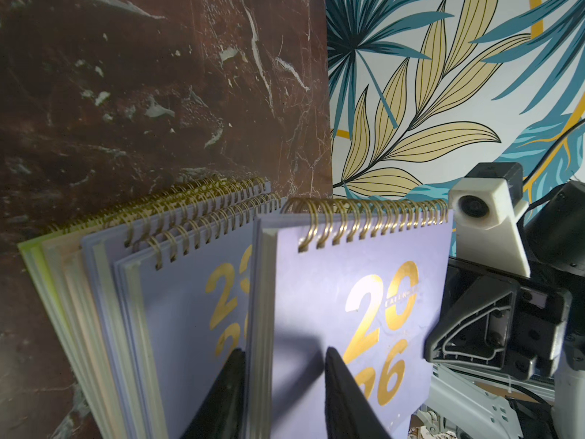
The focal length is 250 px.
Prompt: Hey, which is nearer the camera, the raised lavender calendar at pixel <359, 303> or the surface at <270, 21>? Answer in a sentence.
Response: Of the surface at <270, 21> and the raised lavender calendar at pixel <359, 303>, the one nearer the lens is the raised lavender calendar at pixel <359, 303>.

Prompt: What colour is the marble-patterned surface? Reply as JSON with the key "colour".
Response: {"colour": "brown"}

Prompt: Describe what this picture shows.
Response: A gripper holds a spiral-bound calendar beside a row of similar ones on a marbled surface, with a leaf-patterned background and some equipment to the right.

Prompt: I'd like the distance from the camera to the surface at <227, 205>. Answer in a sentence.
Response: The distance between the lens and the surface at <227, 205> is 17.4 centimeters.

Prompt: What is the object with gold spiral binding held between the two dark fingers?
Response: A desk calendar

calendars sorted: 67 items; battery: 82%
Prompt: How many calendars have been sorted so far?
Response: 67 calendars have been sorted so far.

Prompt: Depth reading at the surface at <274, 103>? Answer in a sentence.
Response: The distance between the lens and the surface at <274, 103> is 34.1 centimeters.

